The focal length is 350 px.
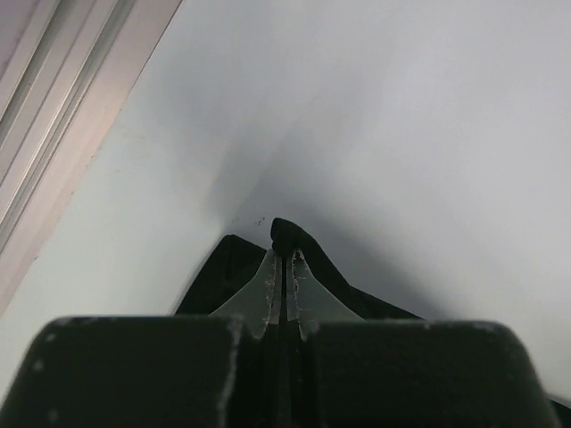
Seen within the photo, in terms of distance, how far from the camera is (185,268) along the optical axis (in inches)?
8.91

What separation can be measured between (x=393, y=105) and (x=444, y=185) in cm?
6.5

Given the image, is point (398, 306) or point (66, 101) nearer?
point (66, 101)

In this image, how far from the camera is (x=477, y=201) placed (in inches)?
9.49

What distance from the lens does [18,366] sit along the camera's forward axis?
0.231 m

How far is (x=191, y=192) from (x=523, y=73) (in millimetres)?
224

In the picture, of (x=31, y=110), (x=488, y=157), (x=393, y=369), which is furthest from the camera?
(x=488, y=157)

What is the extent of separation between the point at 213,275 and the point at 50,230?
0.334 feet

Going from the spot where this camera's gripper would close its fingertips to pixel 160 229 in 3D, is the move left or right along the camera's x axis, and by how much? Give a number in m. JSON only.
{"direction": "left", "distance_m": 0.079}

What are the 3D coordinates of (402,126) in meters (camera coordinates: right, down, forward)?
(0.072, -0.057, 0.220)

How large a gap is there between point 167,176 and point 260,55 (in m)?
0.089

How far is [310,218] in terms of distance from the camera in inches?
8.97

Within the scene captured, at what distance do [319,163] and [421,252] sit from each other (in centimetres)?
9.8

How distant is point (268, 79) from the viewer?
202 millimetres

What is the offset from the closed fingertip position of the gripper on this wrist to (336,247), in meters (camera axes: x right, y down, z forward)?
(0.034, 0.003, 0.087)

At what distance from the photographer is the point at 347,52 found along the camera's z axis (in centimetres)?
20.4

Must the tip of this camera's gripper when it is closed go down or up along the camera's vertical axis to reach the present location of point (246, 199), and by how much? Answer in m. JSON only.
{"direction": "up", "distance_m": 0.029}

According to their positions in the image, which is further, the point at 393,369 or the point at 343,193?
the point at 343,193

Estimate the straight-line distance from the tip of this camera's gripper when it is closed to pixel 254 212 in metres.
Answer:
0.078

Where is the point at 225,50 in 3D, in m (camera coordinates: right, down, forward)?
(-0.036, -0.094, 0.195)

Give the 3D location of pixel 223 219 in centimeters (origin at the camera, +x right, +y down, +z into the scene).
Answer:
(-4.1, 0.2, 22.1)

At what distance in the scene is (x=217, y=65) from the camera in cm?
19.7

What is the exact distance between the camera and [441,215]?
240 mm

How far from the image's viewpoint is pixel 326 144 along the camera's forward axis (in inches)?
8.50

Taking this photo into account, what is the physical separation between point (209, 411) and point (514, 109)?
26.5 centimetres

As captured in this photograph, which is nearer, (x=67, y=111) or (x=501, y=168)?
(x=67, y=111)

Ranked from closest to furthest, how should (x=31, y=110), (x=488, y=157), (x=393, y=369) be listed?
(x=393, y=369) → (x=31, y=110) → (x=488, y=157)
